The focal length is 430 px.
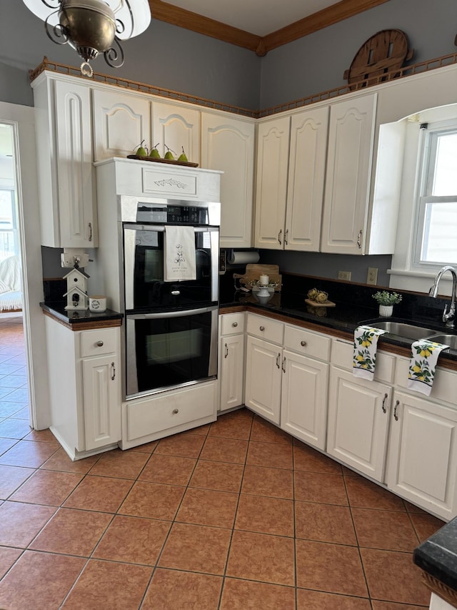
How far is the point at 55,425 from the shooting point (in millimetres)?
3033

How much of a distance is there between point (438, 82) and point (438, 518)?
228cm

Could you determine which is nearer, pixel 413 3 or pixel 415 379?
pixel 415 379

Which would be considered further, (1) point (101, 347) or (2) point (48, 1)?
(1) point (101, 347)

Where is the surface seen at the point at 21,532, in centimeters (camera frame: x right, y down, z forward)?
(-101, 111, 207)

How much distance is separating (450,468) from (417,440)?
0.19 metres

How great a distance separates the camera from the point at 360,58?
2.99m

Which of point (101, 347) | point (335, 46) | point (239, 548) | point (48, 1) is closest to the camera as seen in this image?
point (48, 1)

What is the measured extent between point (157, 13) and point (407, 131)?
202 centimetres

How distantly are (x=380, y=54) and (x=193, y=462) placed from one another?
296 centimetres

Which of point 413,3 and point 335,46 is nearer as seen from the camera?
point 413,3

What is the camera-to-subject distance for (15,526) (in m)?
2.11

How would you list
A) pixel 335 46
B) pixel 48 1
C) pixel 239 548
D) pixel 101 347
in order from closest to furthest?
pixel 48 1, pixel 239 548, pixel 101 347, pixel 335 46

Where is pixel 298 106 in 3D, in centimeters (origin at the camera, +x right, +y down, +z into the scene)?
(54, -151, 326)

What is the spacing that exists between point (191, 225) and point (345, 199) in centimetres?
104

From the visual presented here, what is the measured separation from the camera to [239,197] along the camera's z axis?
3420mm

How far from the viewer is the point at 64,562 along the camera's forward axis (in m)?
1.90

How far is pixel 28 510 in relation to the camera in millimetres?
2230

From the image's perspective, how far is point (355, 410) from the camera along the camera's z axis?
2.45 metres

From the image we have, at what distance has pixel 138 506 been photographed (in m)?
2.27

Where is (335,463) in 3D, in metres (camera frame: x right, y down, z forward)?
(0.68, 1.00, 2.70)

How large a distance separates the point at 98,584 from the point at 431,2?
3601 millimetres

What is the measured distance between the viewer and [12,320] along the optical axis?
6645mm
